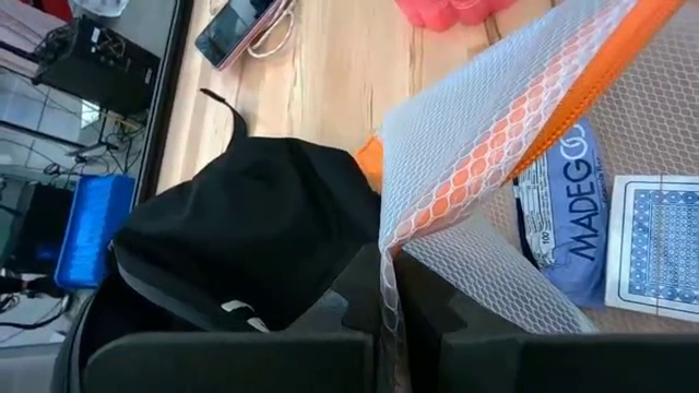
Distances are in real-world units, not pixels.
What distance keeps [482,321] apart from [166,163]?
1.603ft

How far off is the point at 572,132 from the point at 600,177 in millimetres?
30

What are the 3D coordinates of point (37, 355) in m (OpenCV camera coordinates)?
(-2.087, 1.035, 2.323)

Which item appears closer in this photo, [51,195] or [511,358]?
[511,358]

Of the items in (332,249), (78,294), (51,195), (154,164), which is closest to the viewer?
(332,249)

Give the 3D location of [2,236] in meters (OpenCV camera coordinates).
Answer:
(-1.896, 0.201, 1.900)

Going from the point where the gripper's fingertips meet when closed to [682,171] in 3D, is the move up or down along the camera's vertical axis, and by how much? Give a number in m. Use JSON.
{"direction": "up", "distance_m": 0.033}

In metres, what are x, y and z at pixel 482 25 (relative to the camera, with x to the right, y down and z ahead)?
(0.097, -0.129, 0.261)

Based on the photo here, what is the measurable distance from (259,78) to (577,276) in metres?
0.356

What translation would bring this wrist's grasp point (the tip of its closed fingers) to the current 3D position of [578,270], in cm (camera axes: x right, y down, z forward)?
(11.0, 1.9, 7.7)

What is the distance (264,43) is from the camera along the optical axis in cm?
40.5

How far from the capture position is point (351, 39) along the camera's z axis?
0.332 metres

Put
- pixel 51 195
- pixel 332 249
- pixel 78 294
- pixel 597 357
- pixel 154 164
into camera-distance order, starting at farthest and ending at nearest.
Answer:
pixel 78 294
pixel 51 195
pixel 154 164
pixel 332 249
pixel 597 357

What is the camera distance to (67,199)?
201.1cm

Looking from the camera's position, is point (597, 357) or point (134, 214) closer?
point (597, 357)

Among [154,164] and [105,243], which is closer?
[154,164]

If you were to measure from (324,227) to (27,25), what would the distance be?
138.42 inches

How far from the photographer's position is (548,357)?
0.115 ft

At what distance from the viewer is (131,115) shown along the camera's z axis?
2484mm

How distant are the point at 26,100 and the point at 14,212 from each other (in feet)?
3.869

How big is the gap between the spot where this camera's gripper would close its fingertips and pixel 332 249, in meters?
0.138

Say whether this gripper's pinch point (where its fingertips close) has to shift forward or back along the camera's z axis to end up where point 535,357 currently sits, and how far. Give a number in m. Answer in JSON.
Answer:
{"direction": "back", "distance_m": 0.074}

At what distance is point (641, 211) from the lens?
0.180m

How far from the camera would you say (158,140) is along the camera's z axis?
1.550 ft

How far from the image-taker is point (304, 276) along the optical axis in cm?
25.0

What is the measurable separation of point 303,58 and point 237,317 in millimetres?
263

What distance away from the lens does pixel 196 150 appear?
43.4 cm
